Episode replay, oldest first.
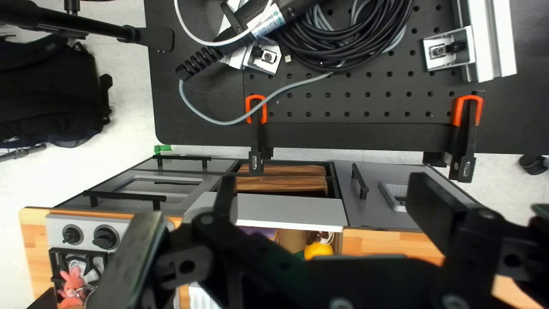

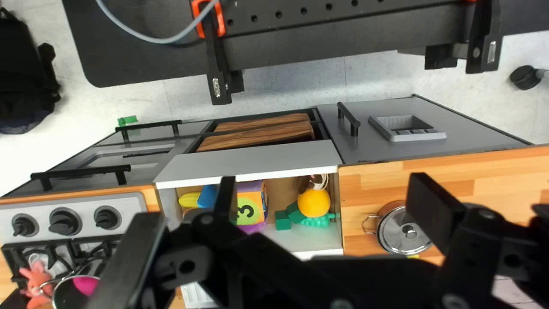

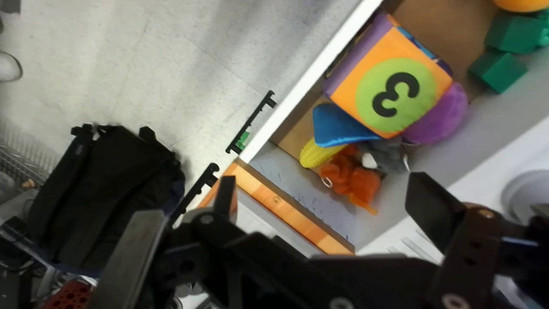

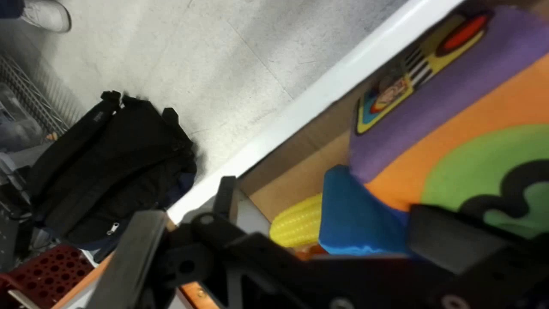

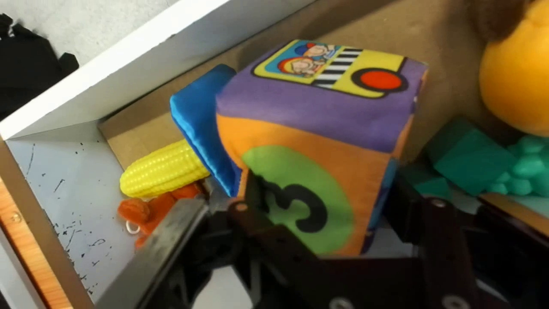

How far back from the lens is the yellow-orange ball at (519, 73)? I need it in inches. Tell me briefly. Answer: Approximately 5.2 inches.
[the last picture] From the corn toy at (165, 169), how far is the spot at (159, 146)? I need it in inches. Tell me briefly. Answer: approx 1.5 inches
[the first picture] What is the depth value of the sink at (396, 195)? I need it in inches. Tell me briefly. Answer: About 30.1 inches.
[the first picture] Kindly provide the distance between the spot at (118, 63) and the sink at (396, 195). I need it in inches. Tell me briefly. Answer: Just about 42.7 inches.
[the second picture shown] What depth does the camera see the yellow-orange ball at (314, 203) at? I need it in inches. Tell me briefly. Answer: Close to 23.9 inches.
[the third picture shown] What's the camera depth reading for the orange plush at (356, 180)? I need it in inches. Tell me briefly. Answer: 13.9 inches.
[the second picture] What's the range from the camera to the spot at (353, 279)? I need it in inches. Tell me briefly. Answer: It's about 3.4 inches away.
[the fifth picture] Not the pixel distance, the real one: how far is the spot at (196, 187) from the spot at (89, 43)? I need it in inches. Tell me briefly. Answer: About 32.0 inches, straight-line.
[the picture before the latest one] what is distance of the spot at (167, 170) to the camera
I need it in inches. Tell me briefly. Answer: About 37.3 inches.
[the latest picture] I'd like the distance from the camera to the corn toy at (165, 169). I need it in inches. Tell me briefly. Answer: Approximately 8.8 inches.
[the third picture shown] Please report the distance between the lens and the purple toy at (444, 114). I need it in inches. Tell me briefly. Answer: 11.7 inches from the camera.
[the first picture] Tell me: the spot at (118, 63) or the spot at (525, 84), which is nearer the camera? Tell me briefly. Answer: The nearer one is the spot at (525, 84).
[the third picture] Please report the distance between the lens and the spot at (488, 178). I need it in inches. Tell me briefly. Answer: 10.5 inches.
